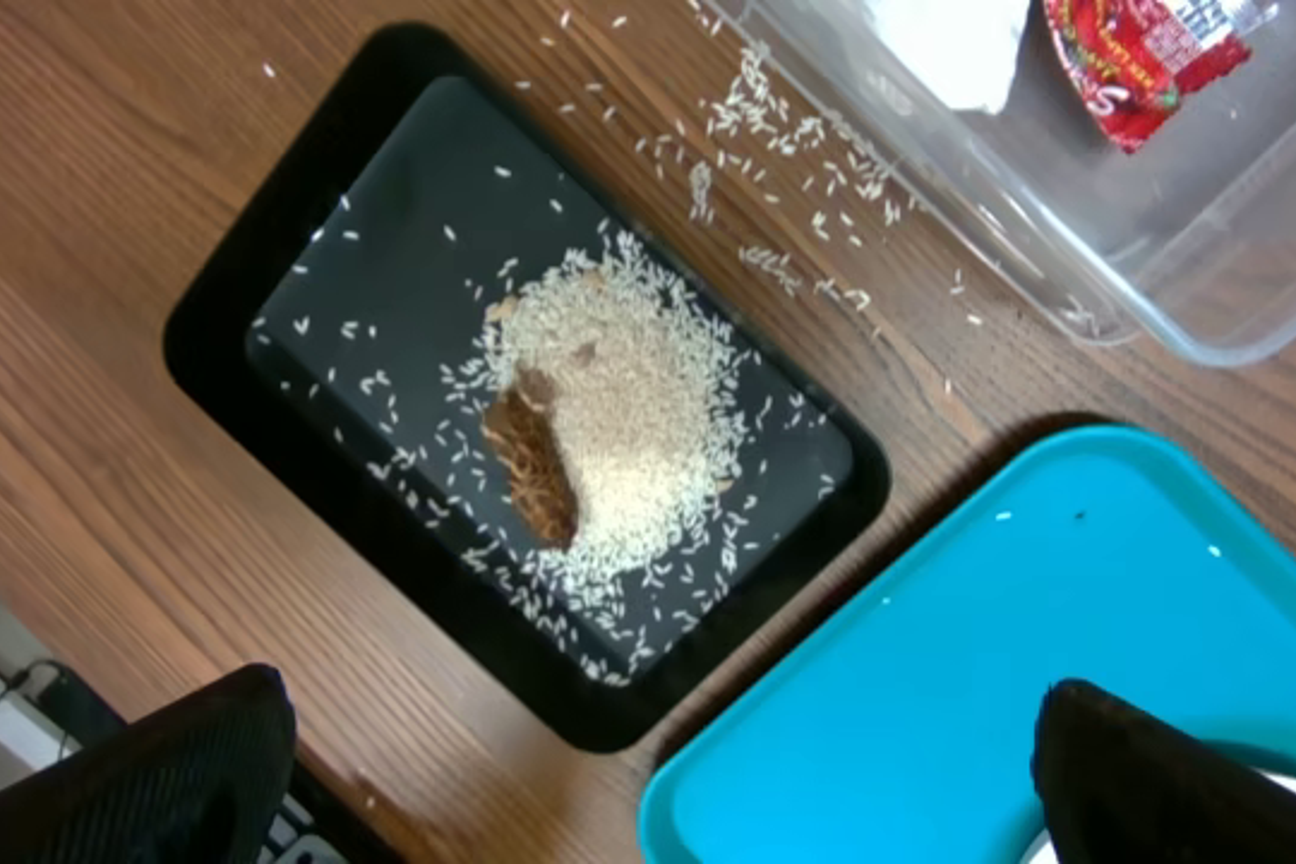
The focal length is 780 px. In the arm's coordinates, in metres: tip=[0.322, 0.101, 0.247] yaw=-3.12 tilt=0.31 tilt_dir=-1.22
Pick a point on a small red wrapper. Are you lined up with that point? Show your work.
Small red wrapper: at (1148, 49)
Going straight down, the gripper lands at: (725, 422)
Gap right in the picture ≈ 0.150 m
Gap up in the picture ≈ 0.143 m
Picture right, in the arm's axes = (cos(yaw), sin(yaw)) = (cos(-3.12), sin(-3.12)) = (-1.000, -0.022)
Picture up, in the arm's axes = (-sin(yaw), cos(yaw)) = (0.022, -1.000)
Move = gap right · picture right + gap up · picture up = 0.150 · (-1.000, -0.022) + 0.143 · (0.022, -1.000) = (-0.147, -0.146) m
New position = tip + move = (0.322, 0.101) + (-0.147, -0.146) = (0.175, -0.045) m
Length of the move = √((-0.147)² + (-0.146)²) = 0.207 m
Lined up (within 0.02 m)? 0.207 ≥ 0.02, so no
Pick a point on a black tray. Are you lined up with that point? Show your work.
Black tray: at (385, 157)
Going straight down, the gripper lands at: (725, 422)
Gap right in the picture ≈ -0.148 m
Gap up in the picture ≈ 0.113 m
Picture right, in the arm's axes = (cos(yaw), sin(yaw)) = (cos(-3.12), sin(-3.12)) = (-1.000, -0.022)
Picture up, in the arm's axes = (-sin(yaw), cos(yaw)) = (0.022, -1.000)
Move = gap right · picture right + gap up · picture up = -0.148 · (-1.000, -0.022) + 0.113 · (0.022, -1.000) = (0.150, -0.110) m
New position = tip + move = (0.322, 0.101) + (0.150, -0.110) = (0.472, -0.009) m
Length of the move = √(0.150² + (-0.110)²) = 0.186 m
Lined up (within 0.02 m)? 0.186 ≥ 0.02, so no
